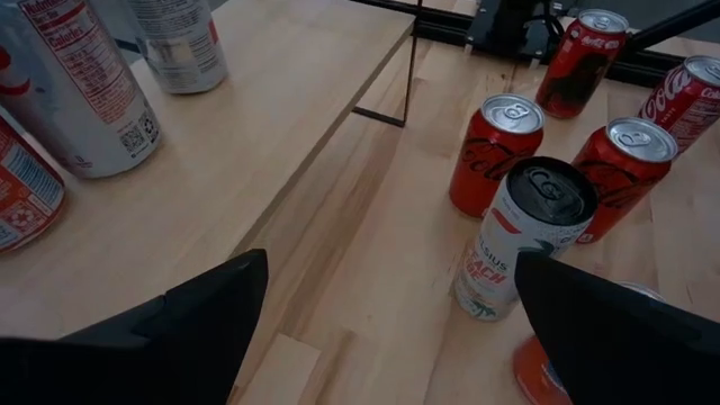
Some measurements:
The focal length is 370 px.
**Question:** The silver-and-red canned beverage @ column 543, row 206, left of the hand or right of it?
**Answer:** right

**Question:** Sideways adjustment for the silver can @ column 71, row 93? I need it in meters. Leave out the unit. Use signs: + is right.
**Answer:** -0.163

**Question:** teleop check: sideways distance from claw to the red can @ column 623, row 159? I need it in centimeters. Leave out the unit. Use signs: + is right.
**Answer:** +20.2

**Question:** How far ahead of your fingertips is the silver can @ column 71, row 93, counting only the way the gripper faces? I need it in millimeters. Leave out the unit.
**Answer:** 100

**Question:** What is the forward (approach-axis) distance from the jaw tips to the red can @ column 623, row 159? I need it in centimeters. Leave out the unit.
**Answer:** 19.4

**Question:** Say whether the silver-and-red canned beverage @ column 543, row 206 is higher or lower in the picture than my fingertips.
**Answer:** higher

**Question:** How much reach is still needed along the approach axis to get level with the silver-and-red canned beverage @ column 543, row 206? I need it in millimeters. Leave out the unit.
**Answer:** 110

